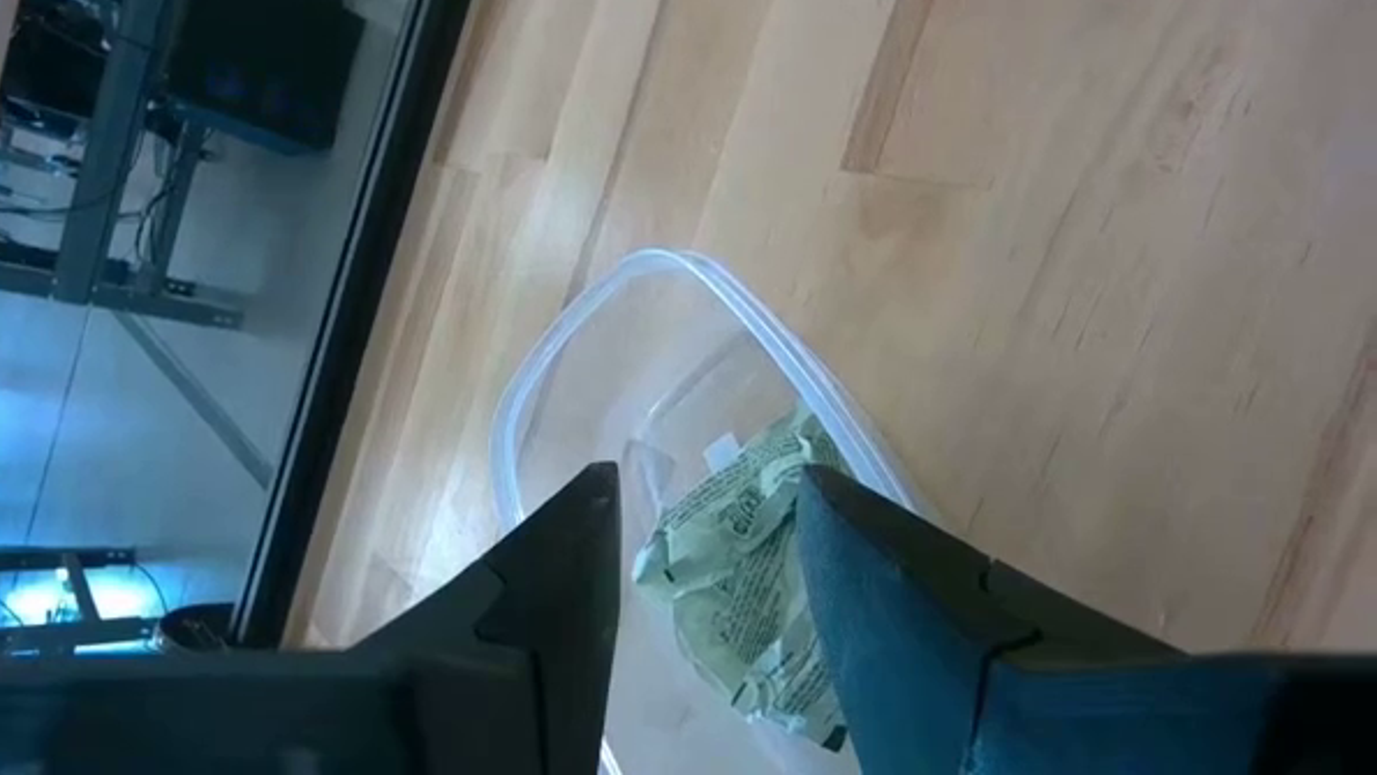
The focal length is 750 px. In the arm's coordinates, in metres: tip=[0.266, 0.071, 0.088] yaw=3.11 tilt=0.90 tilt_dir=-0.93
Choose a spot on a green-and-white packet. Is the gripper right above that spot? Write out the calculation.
Green-and-white packet: pixel (716, 567)
Where the gripper would land: (924, 537)
Offset right in the image ≈ -0.034 m
Offset up in the image ≈ -0.007 m
Image right, in the arm's axes = (cos(yaw), sin(yaw)) = (cos(3.11), sin(3.11)) = (-1.000, 0.032)
Image up, in the arm's axes = (-sin(yaw), cos(yaw)) = (-0.032, -1.000)
Move = offset right * image right + offset up * image up = -0.034 * (-1.000, 0.032) + (-0.007) * (-0.032, -1.000) = (0.034, 0.006) m
Goal = tip + move = (0.266, 0.071) + (0.034, 0.006) = (0.300, 0.077) m
Length of the move = sqrt(0.034^2 + 0.006^2) = 0.035 m
Lined up (within 0.02 m)? 0.035 >= 0.02, so no
